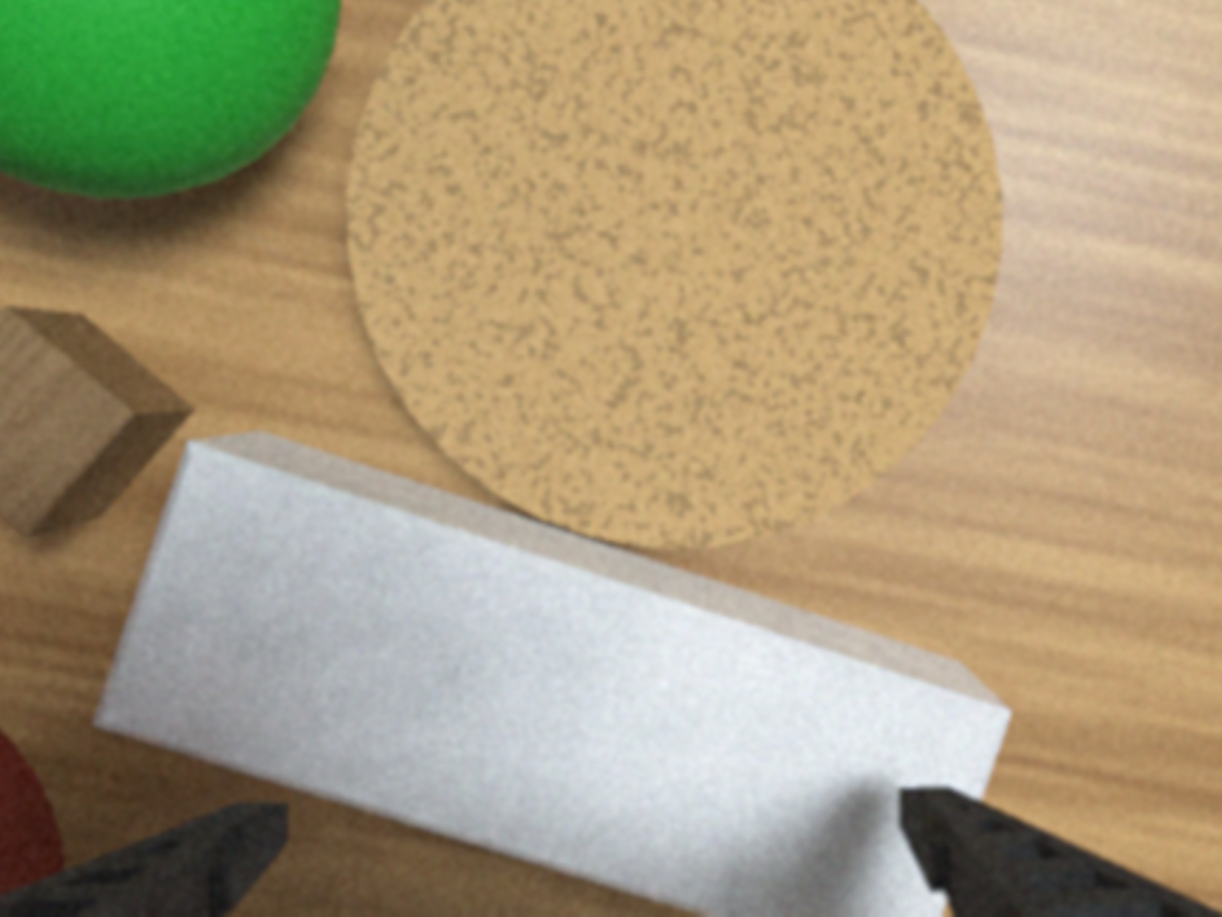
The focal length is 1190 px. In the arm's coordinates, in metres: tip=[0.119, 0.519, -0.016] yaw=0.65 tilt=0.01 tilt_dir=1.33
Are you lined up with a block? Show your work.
Block: pixel (536, 689)
Spot straight below the gripper: (602, 778)
Offset right in the image ≈ -0.009 m
Offset up in the image ≈ 0.012 m
Image right, in the arm's axes = (cos(yaw), sin(yaw)) = (cos(0.65), sin(0.65)) = (0.796, 0.605)
Image up, in the arm's axes = (-sin(yaw), cos(yaw)) = (-0.605, 0.796)
Move = offset right × image right + offset up × image up = -0.009 × (0.796, 0.605) + 0.012 × (-0.605, 0.796) = (-0.014, 0.004) m
New position = tip + move = (0.119, 0.519) + (-0.014, 0.004) = (0.105, 0.523) m
Distance to move = √((-0.014)² + 0.004²) = 0.015 m
Lined up (within 0.02 m)? 0.015 < 0.02, so yes
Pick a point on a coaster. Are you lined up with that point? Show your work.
Coaster: pixel (674, 219)
Spot straight below the gripper: (602, 778)
Offset right in the image ≈ 0.010 m
Offset up in the image ≈ 0.074 m
Image right, in the arm's axes = (cos(yaw), sin(yaw)) = (cos(0.65), sin(0.65)) = (0.796, 0.605)
Image up, in the arm's axes = (-sin(yaw), cos(yaw)) = (-0.605, 0.796)
Move = offset right × image right + offset up × image up = 0.010 × (0.796, 0.605) + 0.074 × (-0.605, 0.796) = (-0.037, 0.065) m
New position = tip + move = (0.119, 0.519) + (-0.037, 0.065) = (0.082, 0.584) m
Distance to move = √((-0.037)² + 0.065²) = 0.075 m
Lined up (within 0.02 m)? 0.075 ≥ 0.02, so no
